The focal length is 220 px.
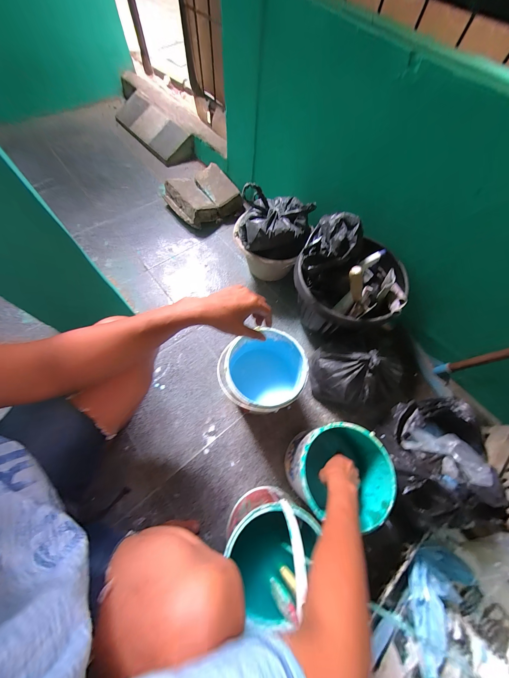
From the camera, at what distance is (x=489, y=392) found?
0.625m

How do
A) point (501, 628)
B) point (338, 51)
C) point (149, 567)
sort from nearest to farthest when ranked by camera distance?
point (149, 567) < point (501, 628) < point (338, 51)

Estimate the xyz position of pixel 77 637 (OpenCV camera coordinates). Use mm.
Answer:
(-129, 218, 163)

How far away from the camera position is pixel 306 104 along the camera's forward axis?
0.824m

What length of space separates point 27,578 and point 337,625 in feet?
0.882

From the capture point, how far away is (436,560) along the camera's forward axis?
0.480 meters

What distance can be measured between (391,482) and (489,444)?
0.348m

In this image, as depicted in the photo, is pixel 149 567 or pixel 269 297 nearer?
pixel 149 567

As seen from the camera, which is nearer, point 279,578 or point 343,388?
point 279,578

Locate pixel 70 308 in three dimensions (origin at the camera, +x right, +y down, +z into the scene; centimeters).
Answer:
(-46.8, -7.7, 56.9)

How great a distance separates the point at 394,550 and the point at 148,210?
1.361 metres

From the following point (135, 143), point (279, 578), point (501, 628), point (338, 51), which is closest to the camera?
point (279, 578)

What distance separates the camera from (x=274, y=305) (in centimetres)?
78.4

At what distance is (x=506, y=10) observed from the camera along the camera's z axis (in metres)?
0.386

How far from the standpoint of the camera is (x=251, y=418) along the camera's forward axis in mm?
624

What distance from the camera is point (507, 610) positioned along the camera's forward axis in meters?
0.492

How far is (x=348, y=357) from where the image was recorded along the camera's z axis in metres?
0.563

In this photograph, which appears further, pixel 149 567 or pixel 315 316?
pixel 315 316

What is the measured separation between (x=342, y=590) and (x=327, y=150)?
138.7cm

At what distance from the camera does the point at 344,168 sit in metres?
1.040

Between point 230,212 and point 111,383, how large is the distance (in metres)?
0.826

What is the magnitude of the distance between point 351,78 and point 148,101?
1058 mm

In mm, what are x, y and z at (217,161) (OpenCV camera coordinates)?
(-167, -816, 1027)
